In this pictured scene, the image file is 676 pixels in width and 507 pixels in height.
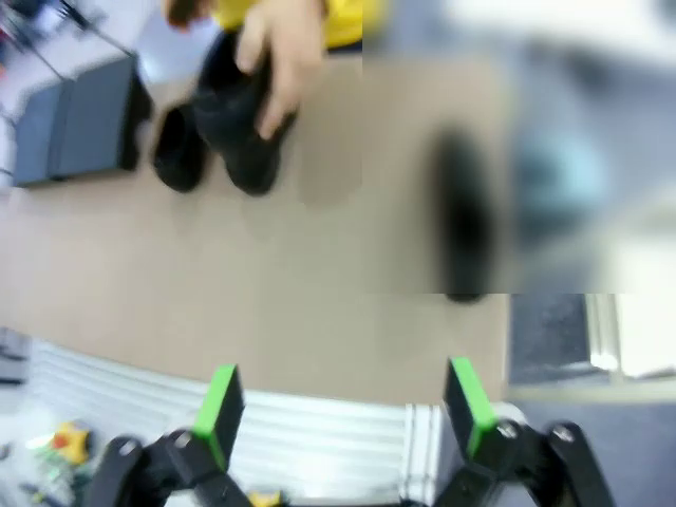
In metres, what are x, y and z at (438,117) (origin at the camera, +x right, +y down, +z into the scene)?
(0.165, -0.235, 0.588)

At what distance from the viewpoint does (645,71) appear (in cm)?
138.8

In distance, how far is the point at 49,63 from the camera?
2419 mm

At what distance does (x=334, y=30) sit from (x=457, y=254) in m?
0.577

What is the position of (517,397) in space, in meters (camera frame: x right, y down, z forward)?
(0.519, 0.398, 0.986)

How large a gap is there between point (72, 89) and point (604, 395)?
4.468ft

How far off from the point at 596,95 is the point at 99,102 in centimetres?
194.8

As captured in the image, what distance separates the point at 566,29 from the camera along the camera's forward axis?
1.945 ft

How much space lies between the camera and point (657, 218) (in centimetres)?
58.8

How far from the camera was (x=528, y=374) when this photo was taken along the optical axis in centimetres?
124.5

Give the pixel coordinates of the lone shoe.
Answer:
(464,217)

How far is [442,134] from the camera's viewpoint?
1.888 ft

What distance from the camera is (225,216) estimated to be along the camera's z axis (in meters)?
0.609

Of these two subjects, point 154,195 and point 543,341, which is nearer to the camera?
point 154,195

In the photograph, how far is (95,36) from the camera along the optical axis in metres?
2.325

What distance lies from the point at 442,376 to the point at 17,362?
7.952 ft

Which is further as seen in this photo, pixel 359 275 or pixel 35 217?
pixel 35 217

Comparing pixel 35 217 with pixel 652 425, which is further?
pixel 652 425
